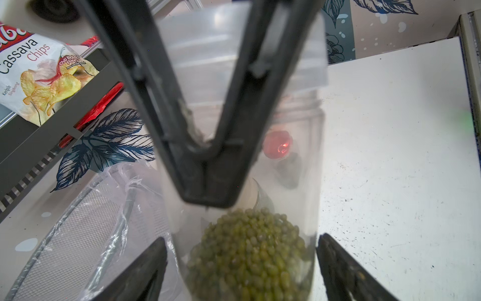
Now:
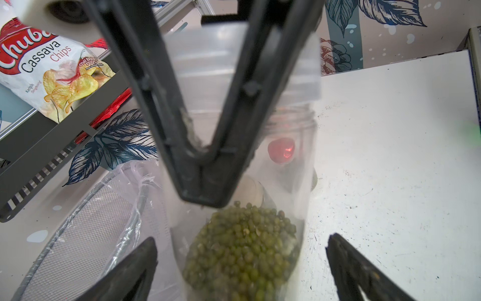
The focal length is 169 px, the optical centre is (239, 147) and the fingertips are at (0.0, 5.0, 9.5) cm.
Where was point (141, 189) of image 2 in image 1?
[128, 192]
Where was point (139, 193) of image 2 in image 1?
[126, 197]
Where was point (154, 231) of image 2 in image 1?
[143, 236]
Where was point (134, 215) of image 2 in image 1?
[120, 220]
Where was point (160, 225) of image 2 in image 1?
[150, 230]
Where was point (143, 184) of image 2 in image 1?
[130, 188]
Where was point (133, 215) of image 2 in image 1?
[119, 221]
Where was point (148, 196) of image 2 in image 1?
[136, 200]
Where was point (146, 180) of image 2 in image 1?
[133, 184]
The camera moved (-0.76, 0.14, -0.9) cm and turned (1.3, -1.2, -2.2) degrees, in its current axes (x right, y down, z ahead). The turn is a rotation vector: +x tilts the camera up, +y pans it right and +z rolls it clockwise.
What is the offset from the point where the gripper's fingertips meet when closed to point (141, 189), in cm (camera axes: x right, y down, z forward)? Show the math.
Match in image 1: (128, 192)
Lens distortion: small
With the camera's turn undone = (128, 192) rotated by (-1.3, 1.2, 2.2) degrees = (131, 191)
Shift in x = 131 − 141 = -10 px
Pixels from centre = 131 − 239 = -108 px
Depth = (focal length × move right − pixels from centre × move ahead) ÷ shift = (169 × (-0.76) − (-108) × (-0.9)) ÷ (-10) = (-128.44 − 97.2) ÷ (-10) = -225.64 ÷ (-10) = 22.6 cm
Right of the camera ≈ -13.1 cm
Down from the camera ≈ 5.2 cm
Offset = (right, down, depth) − fingertips = (-13.1, 5.2, 22.6) − (0.0, 5.0, 9.5) = (-13.1, 0.2, 13.1) cm
Would the fingertips close on that exact spot? no
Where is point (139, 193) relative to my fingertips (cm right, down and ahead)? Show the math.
Match in image 1: (126, 197)
Lens distortion: small
With the camera's turn undone = (126, 197) rotated by (-1.3, 1.2, 2.2) degrees = (128, 196)
Shift in x = 128 − 139 = -11 px
Pixels from centre = 128 − 239 = -111 px
Depth = (focal length × move right − pixels from centre × move ahead) ÷ shift = (169 × (-0.76) − (-111) × (-0.9)) ÷ (-11) = (-128.44 − 99.9) ÷ (-11) = -228.34 ÷ (-11) = 20.8 cm
Right of the camera ≈ -12.4 cm
Down from the camera ≈ 5.3 cm
Offset = (right, down, depth) − fingertips = (-12.4, 5.3, 20.8) − (0.0, 5.0, 9.5) = (-12.4, 0.3, 11.3) cm
Would the fingertips close on that exact spot? no
